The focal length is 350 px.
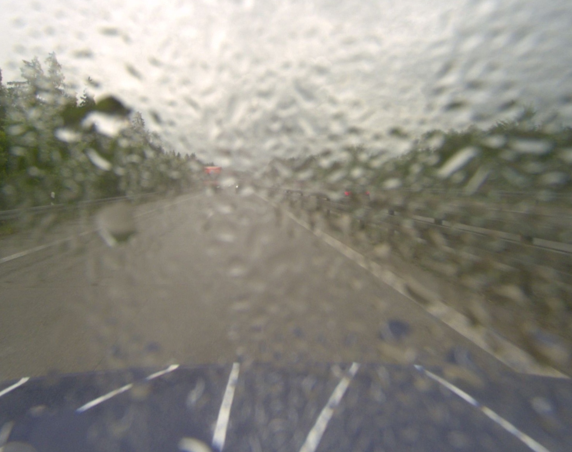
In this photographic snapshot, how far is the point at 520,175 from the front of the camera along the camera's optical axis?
86.7 feet

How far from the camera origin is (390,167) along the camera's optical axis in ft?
150

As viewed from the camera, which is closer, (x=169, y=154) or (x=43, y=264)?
(x=43, y=264)

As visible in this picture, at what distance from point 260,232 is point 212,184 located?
41.0 m

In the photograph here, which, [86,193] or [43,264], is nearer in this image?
[43,264]

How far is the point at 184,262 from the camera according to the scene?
728 centimetres

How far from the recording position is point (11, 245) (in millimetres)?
9217

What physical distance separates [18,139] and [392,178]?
3912cm

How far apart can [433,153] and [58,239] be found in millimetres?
36044

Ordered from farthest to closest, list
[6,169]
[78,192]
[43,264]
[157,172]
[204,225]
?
1. [157,172]
2. [78,192]
3. [6,169]
4. [204,225]
5. [43,264]

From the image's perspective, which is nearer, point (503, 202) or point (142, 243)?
point (142, 243)

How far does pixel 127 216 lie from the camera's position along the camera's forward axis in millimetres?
16972

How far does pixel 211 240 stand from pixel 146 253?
202 centimetres

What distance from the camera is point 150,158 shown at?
39.6 metres

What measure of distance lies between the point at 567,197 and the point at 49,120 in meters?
27.1

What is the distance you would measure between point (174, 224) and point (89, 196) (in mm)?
16018

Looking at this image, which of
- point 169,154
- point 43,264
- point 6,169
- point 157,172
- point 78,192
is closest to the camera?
point 43,264

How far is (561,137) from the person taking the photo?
23.6 metres

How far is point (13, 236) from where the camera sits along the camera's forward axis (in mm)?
10962

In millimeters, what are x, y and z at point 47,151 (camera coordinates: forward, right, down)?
(17470, -13237, -4059)

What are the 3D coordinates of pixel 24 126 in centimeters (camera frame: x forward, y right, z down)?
(1756, -1484, -552)

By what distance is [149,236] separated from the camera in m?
10.6

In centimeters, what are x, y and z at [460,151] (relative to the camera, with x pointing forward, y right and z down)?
(3327, 1498, -679)
